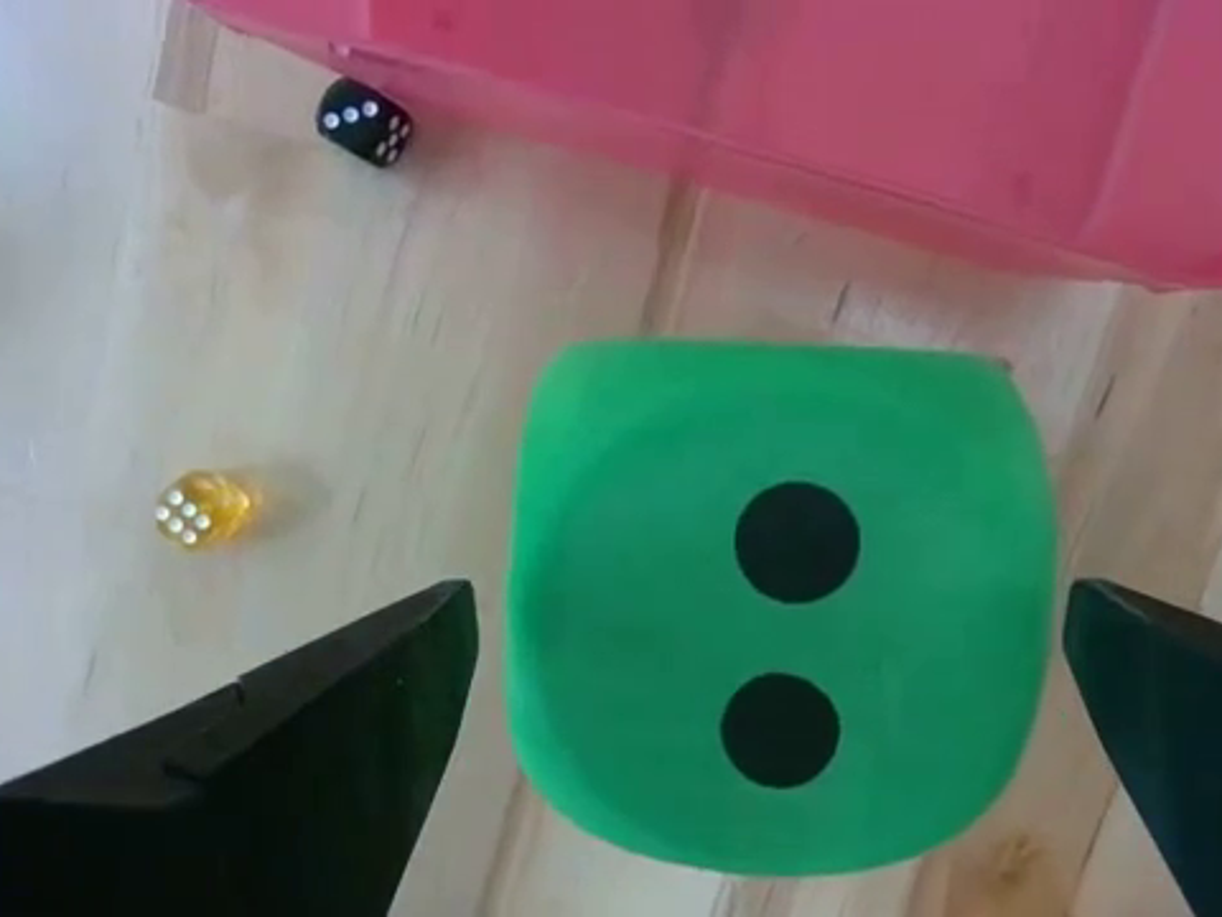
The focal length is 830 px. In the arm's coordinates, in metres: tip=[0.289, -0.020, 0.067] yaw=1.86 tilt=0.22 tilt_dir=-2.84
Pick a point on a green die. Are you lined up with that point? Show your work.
Green die: at (780, 604)
Where the gripper would land: (777, 609)
Error right in the image ≈ 0.000 m
Error up in the image ≈ 0.002 m
Image right, in the arm's axes = (cos(yaw), sin(yaw)) = (cos(1.86), sin(1.86)) = (-0.285, 0.958)
Image up, in the arm's axes = (-sin(yaw), cos(yaw)) = (-0.958, -0.285)
Move = error right * image right + error up * image up = 0.000 * (-0.285, 0.958) + 0.002 * (-0.958, -0.285) = (-0.002, -0.001) m
New position = tip + move = (0.289, -0.020) + (-0.002, -0.001) = (0.287, -0.021) m
Distance to move = sqrt((-0.002)^2 + (-0.001)^2) = 0.002 m
Lined up (within 0.02 m)? 0.002 < 0.02, so yes
